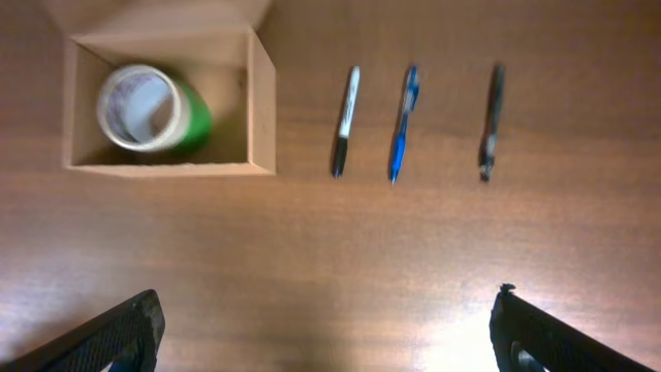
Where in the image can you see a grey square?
No grey square in view.
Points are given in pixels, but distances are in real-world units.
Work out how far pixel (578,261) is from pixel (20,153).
71.6 cm.
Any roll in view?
Yes.
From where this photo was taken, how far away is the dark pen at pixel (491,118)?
39.9 cm.
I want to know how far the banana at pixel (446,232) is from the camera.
Banana not found.
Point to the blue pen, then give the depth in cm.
(402,122), 40.5 cm
